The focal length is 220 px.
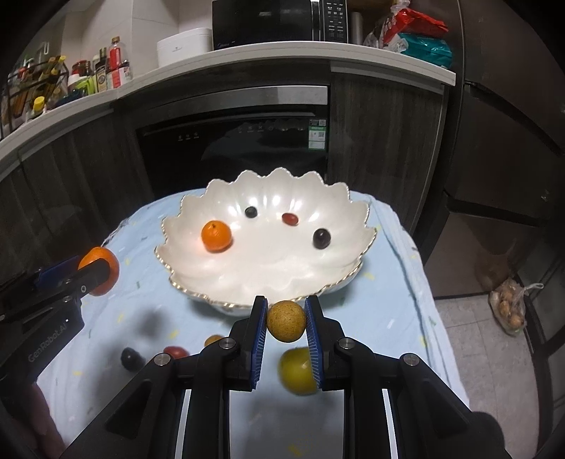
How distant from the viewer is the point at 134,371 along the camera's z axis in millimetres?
171

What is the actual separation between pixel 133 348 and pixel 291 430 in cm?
20.1

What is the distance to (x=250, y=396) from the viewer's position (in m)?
0.167

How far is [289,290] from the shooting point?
0.253 meters

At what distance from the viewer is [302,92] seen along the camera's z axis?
43.3 centimetres

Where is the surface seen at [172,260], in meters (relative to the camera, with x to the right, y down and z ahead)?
(-0.139, 0.022, 0.241)

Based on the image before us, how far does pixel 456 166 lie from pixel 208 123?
0.672 meters

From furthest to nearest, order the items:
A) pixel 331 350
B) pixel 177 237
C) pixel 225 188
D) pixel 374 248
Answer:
pixel 225 188, pixel 374 248, pixel 177 237, pixel 331 350

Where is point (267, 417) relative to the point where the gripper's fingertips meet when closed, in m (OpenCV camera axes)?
(-0.018, 0.122, 0.022)

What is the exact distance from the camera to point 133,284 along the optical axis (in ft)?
0.883

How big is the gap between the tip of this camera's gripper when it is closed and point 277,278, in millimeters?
144

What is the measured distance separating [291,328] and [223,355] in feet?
0.135

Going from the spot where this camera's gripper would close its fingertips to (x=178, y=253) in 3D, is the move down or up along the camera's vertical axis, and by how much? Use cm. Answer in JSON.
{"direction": "up", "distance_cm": 2.2}

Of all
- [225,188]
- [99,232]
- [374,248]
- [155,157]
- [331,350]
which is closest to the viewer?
[331,350]

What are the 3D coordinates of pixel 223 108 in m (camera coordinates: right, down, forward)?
(-0.160, -0.344, 0.469)

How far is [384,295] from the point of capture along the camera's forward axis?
0.810 ft

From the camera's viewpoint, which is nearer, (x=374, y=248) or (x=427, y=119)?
(x=374, y=248)

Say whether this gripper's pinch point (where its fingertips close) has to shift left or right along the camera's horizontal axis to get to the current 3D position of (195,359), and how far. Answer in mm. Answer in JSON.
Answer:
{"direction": "left", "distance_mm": 35}

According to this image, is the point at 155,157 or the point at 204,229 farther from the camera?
the point at 155,157

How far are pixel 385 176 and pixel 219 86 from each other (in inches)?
20.20

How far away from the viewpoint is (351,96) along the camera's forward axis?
42.7cm

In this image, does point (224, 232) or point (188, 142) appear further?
point (188, 142)

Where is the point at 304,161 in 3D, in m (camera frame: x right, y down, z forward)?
(0.049, -0.218, 0.560)

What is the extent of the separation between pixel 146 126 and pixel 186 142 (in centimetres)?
16.0

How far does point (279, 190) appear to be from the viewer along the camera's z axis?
0.382 metres

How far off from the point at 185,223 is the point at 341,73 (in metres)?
0.471

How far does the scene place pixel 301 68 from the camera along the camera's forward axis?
1.288 ft
